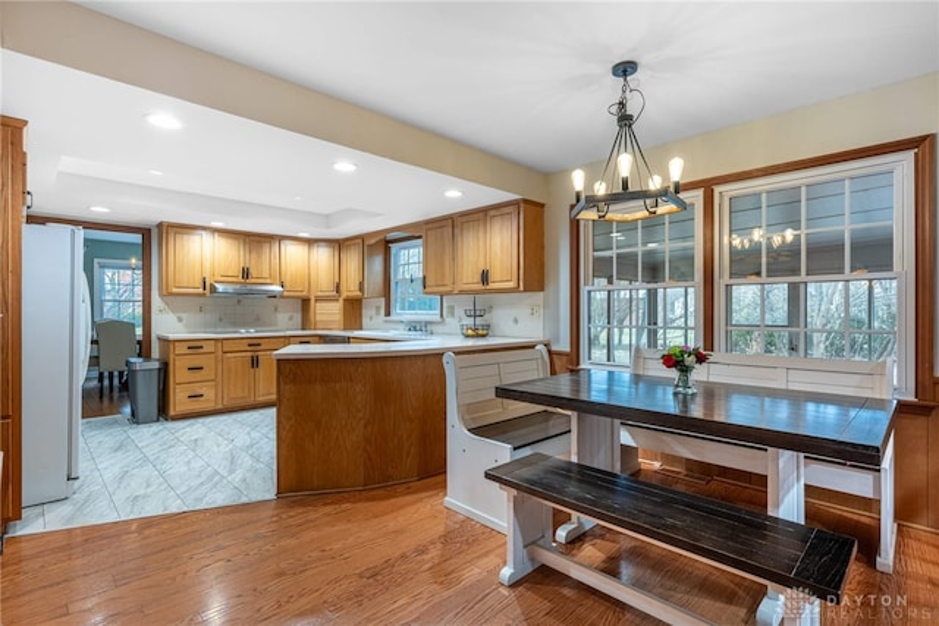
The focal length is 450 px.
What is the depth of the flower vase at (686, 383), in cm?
223.2
